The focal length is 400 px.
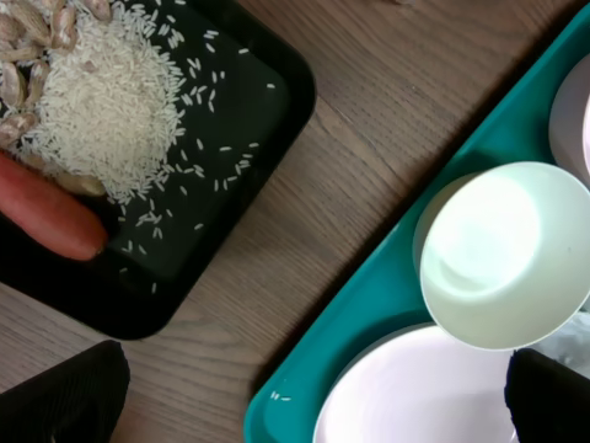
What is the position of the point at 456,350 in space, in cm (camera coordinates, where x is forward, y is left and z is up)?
(29.5, -12.3, -9.8)

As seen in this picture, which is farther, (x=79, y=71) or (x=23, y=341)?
(x=23, y=341)

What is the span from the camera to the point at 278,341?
0.29m

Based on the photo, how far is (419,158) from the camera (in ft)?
0.87

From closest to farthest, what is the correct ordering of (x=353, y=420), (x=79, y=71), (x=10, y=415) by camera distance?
(x=10, y=415), (x=79, y=71), (x=353, y=420)

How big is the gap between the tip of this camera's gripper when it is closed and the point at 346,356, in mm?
211

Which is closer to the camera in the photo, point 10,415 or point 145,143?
point 10,415

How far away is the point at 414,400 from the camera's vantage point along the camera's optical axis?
305 millimetres

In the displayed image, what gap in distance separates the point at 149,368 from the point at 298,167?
17.4 centimetres

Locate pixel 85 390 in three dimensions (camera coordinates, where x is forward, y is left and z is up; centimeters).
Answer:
(8.1, 4.1, -3.4)

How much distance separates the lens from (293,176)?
0.852 feet

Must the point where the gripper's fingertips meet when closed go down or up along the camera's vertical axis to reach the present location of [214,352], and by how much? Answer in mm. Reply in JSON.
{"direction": "down", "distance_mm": 59}

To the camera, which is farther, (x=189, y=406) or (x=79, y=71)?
(x=189, y=406)

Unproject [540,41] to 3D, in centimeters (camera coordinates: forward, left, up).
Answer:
(25.2, -16.2, 11.9)

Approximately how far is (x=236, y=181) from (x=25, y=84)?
125 millimetres

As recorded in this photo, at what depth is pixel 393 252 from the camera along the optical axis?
10.81 inches

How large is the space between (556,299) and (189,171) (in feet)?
0.83

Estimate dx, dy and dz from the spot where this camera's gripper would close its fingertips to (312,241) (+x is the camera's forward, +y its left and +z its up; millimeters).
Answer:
(177, -8, 20)

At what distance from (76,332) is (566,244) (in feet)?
1.09

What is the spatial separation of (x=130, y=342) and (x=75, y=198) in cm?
10.4

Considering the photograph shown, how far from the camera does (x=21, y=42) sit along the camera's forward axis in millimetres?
221

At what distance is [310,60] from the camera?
244mm

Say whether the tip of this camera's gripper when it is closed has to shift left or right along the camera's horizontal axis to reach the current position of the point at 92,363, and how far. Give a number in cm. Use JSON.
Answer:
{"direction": "left", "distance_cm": 4.6}

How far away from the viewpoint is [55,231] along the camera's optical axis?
0.23 m

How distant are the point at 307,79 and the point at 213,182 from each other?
8.7 centimetres

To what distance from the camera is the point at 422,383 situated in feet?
0.99

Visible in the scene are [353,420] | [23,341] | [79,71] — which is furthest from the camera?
[353,420]
